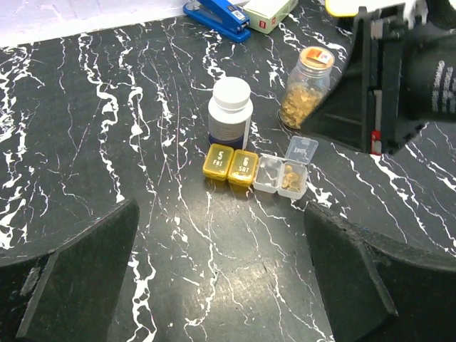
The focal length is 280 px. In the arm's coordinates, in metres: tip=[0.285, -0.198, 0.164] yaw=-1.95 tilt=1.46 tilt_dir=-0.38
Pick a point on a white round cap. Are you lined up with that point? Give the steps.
White round cap: pixel (231, 90)
Where the gripper would land if it went straight down: (215, 276)
Offset right in the picture ≈ 0.012 m
Offset up in the picture ≈ 0.165 m
Picture right, in the arm's axes = (cos(yaw), sin(yaw)) = (cos(-1.95), sin(-1.95)) = (-0.370, -0.929)
Picture up, in the arm's axes = (-sin(yaw), cos(yaw)) = (0.929, -0.370)
Move = offset right × picture right + offset up × picture up = 0.012 × (-0.370, -0.929) + 0.165 × (0.929, -0.370) = (0.149, -0.072) m
New position = tip + move = (0.285, -0.198) + (0.149, -0.072) = (0.434, -0.270) m
Length of the move = √(0.149² + (-0.072)²) = 0.165 m
Lined up (within 0.02 m)? 0.165 ≥ 0.02, so no
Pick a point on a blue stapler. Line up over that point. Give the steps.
Blue stapler: pixel (219, 14)
Where the gripper would land if it went straight down: (215, 276)
Offset right in the picture ≈ -0.005 m
Offset up in the picture ≈ 0.421 m
Picture right, in the arm's axes = (cos(yaw), sin(yaw)) = (cos(-1.95), sin(-1.95)) = (-0.370, -0.929)
Picture up, in the arm's axes = (-sin(yaw), cos(yaw)) = (0.929, -0.370)
Move = offset right × picture right + offset up × picture up = -0.005 × (-0.370, -0.929) + 0.421 × (0.929, -0.370) = (0.393, -0.151) m
New position = tip + move = (0.285, -0.198) + (0.393, -0.151) = (0.678, -0.349) m
Length of the move = √(0.393² + (-0.151)²) = 0.421 m
Lined up already (within 0.02 m)? 0.421 ≥ 0.02, so no
